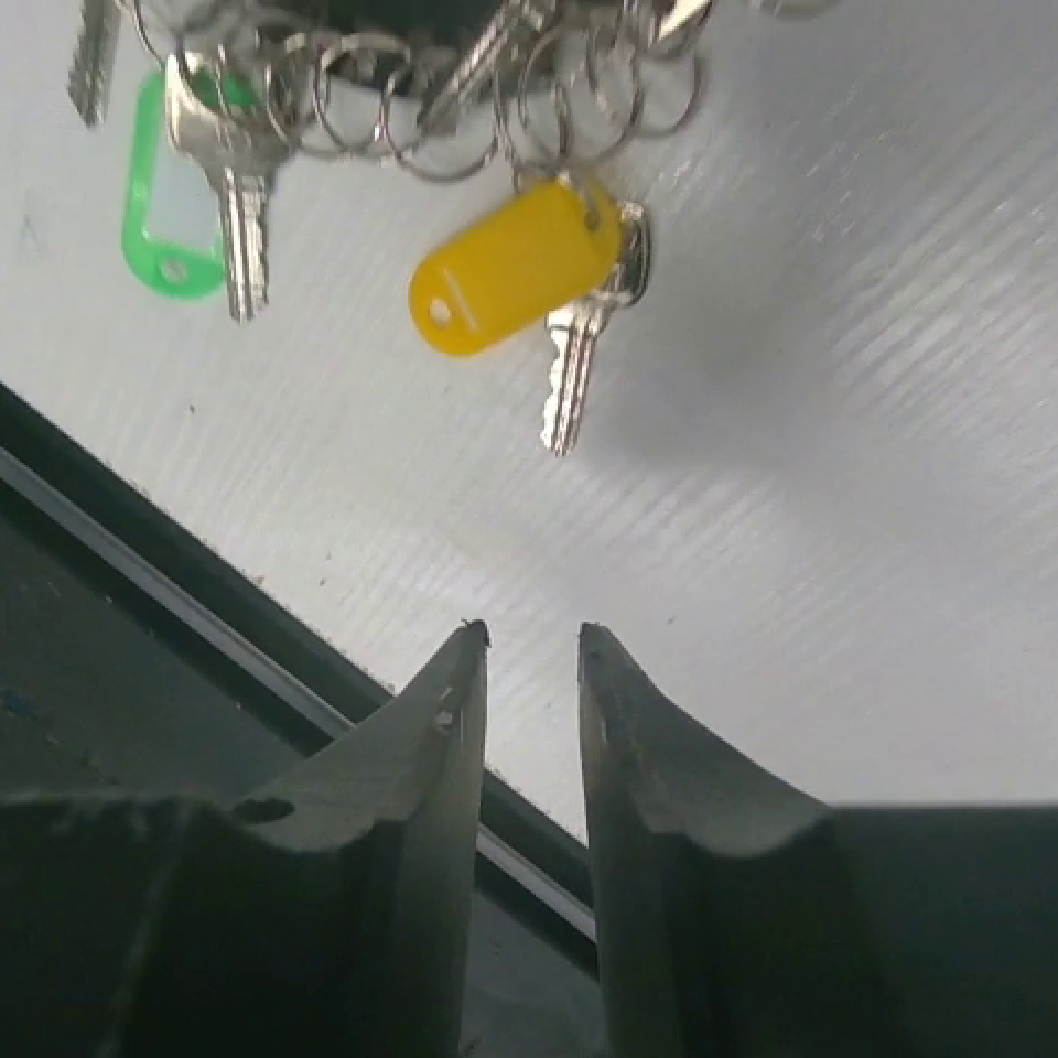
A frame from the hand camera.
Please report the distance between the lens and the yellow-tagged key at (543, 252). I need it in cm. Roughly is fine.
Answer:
approx. 16 centimeters
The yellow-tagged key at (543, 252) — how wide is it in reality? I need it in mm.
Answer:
approx. 21 millimeters
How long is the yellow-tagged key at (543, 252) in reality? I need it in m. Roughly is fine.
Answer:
approx. 0.05 meters
